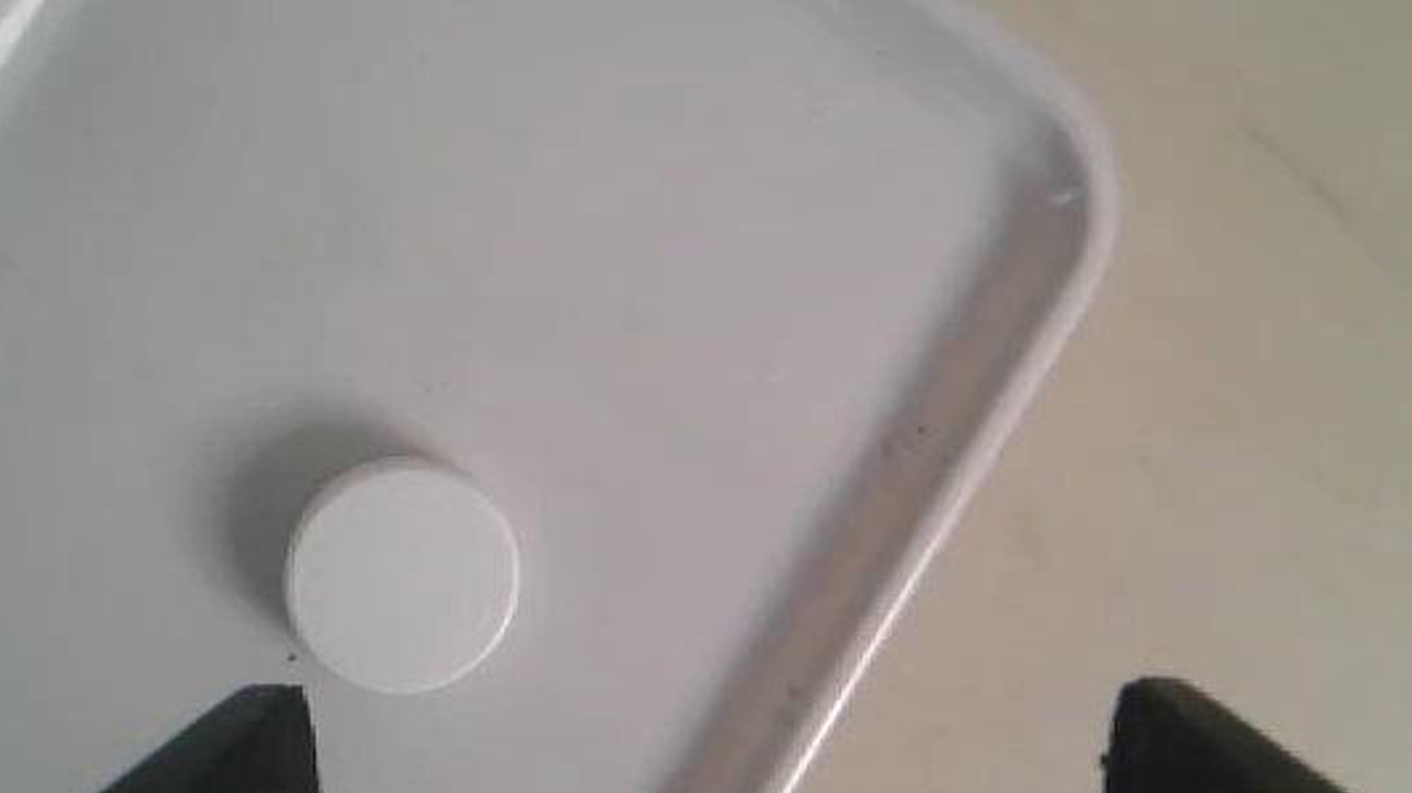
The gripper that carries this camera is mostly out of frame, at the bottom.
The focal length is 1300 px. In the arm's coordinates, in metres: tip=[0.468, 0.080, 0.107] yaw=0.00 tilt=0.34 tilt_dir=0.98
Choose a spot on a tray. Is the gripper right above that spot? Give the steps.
Tray: pixel (561, 163)
Spot straight below the gripper: (567, 547)
Gap right in the picture ≈ -0.001 m
Gap up in the picture ≈ 0.071 m
Picture right, in the arm's axes = (cos(yaw), sin(yaw)) = (cos(0.00), sin(0.00)) = (1.000, 0.000)
Picture up, in the arm's axes = (-sin(yaw), cos(yaw)) = (0.000, 1.000)
Move = gap right × picture right + gap up × picture up = -0.001 × (1.000, 0.000) + 0.071 × (0.000, 1.000) = (-0.001, 0.071) m
Goal = tip + move = (0.468, 0.080) + (-0.001, 0.071) = (0.467, 0.151) m
Length of the move = √((-0.001)² + 0.071²) = 0.071 m
Lined up (within 0.02 m)? 0.071 ≥ 0.02, so no
